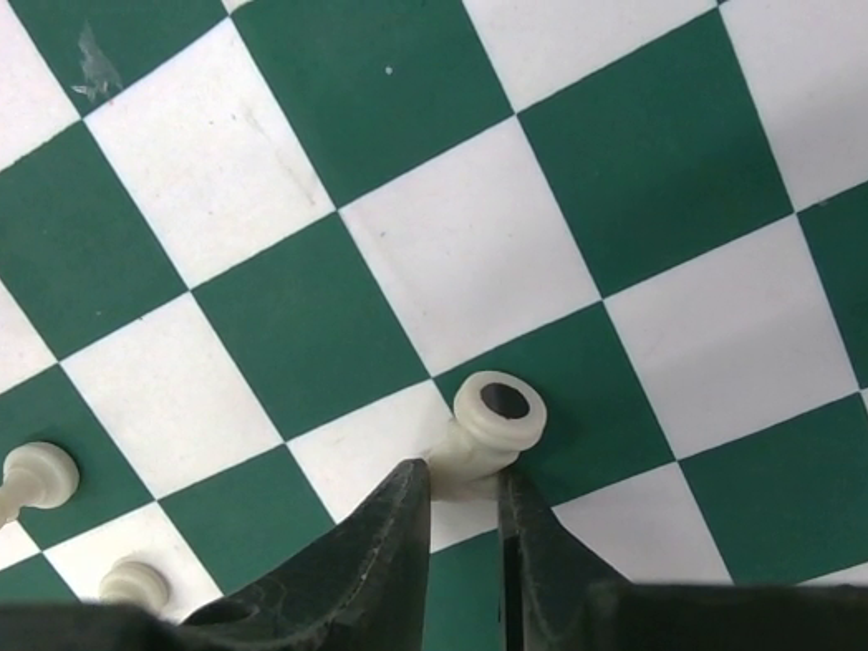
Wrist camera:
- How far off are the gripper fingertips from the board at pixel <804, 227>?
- 0.081 m
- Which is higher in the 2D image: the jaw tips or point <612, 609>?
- the jaw tips
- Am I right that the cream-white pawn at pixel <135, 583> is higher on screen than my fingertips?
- no
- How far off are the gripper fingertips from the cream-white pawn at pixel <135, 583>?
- 0.085 m
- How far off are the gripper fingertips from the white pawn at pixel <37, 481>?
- 0.095 m
